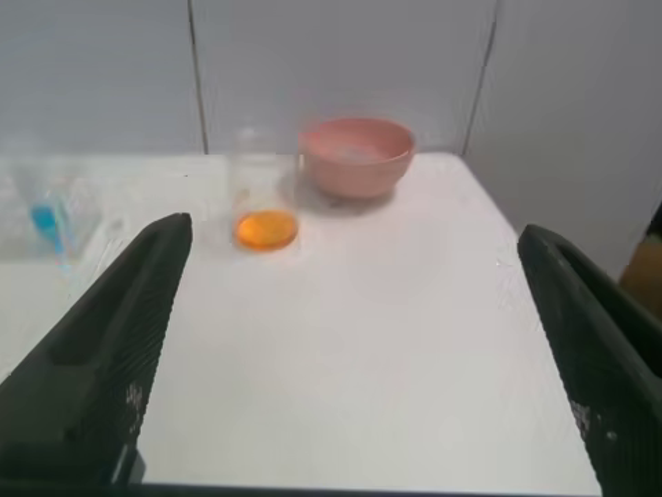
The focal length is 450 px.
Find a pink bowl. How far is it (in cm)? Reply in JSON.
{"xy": [357, 149], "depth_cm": 60.8}
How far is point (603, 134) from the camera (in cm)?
71.7
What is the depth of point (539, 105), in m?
0.677
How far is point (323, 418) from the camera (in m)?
0.328
